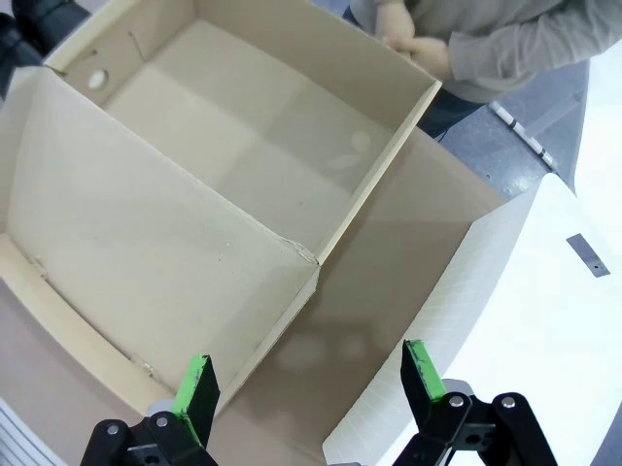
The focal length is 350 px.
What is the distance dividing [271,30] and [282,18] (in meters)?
0.027

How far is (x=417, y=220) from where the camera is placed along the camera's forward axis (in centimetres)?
34.6

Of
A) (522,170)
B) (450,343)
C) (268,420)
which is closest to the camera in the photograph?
(450,343)

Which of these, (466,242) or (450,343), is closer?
(450,343)

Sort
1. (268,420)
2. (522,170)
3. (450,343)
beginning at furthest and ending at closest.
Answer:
1. (522,170)
2. (268,420)
3. (450,343)

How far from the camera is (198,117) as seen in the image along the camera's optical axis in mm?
360

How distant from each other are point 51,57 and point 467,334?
1.339 ft

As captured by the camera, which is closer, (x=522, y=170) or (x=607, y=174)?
(x=607, y=174)

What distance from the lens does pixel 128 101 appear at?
352 mm

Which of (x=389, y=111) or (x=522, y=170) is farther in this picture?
(x=522, y=170)

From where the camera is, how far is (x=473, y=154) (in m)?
1.192

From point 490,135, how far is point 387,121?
1.098 meters

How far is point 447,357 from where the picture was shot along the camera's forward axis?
0.219 meters

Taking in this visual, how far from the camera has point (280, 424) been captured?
322 millimetres

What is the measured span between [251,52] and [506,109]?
4.207ft

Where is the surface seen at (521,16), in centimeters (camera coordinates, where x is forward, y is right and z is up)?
(32.3, 27.5, 29.1)

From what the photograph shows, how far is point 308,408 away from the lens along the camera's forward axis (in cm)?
32.3

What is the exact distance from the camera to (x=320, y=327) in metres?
0.334

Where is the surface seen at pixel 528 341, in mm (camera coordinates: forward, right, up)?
(300, 225, -98)

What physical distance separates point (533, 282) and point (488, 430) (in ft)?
0.905

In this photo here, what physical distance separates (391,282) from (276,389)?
0.505ft

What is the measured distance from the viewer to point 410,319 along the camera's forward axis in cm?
33.0

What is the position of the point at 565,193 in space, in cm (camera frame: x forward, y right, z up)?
(24.8, 22.5, 4.4)
